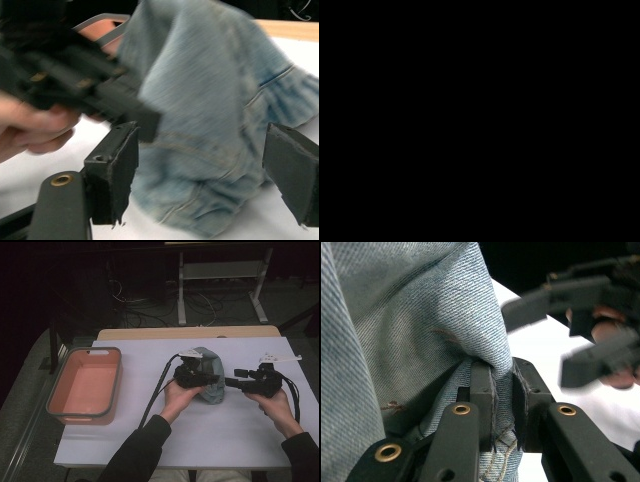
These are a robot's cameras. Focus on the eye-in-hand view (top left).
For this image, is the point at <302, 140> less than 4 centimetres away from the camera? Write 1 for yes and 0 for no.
0
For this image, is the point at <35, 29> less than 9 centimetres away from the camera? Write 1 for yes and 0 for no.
0
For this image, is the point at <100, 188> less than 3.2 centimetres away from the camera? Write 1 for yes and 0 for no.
0
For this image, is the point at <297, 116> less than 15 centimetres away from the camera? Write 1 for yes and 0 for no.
0
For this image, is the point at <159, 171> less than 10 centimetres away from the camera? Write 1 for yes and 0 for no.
0
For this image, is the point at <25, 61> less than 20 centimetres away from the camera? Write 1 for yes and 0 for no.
1
